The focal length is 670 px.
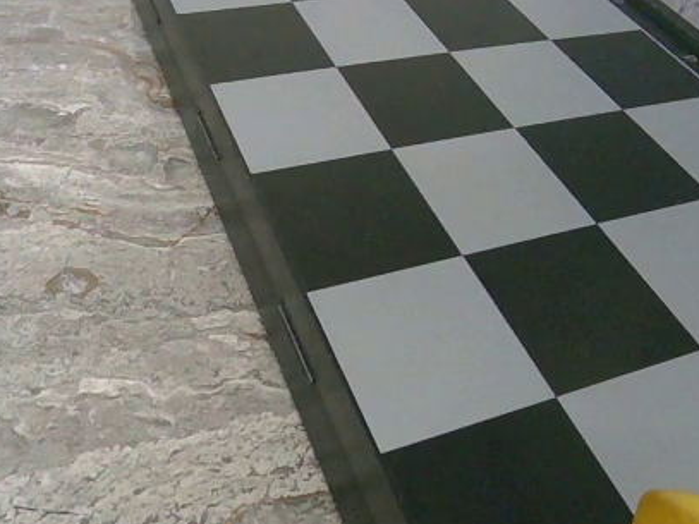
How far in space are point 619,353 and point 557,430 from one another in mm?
27

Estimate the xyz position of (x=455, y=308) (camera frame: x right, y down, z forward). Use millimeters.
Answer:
(23, 10, 151)

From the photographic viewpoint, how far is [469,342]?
0.477 ft

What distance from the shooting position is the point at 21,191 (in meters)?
0.209

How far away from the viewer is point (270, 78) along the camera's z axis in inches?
7.84

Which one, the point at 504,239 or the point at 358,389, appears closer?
the point at 358,389

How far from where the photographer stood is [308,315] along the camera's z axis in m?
0.145

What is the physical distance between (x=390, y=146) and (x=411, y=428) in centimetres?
8.4

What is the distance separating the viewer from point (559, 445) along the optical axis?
0.435 ft

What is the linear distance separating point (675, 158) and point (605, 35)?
0.066m

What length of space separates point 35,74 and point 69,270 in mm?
102

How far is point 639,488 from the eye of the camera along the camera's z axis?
0.129 metres

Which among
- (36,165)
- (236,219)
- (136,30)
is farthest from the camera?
(136,30)

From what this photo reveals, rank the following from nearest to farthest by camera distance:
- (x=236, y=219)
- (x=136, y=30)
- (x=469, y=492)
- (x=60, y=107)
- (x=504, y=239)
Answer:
(x=469, y=492) < (x=504, y=239) < (x=236, y=219) < (x=60, y=107) < (x=136, y=30)

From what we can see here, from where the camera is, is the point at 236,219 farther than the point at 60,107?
No

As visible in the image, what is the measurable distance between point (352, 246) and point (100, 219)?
0.093 meters

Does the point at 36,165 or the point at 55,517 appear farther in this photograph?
the point at 36,165

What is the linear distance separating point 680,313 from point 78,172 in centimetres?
18.1

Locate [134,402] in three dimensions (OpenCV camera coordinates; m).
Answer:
(-0.055, 0.036, 0.167)

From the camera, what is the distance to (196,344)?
0.596 feet

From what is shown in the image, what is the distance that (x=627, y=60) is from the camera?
0.766ft

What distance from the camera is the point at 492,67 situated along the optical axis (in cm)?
21.9

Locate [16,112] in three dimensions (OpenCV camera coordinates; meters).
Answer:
(-0.120, -0.054, 0.233)
